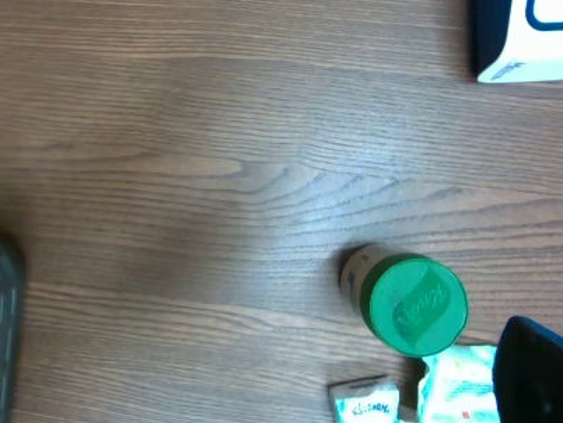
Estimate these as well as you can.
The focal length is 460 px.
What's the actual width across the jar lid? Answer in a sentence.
The jar lid has a width of 6.4 centimetres.
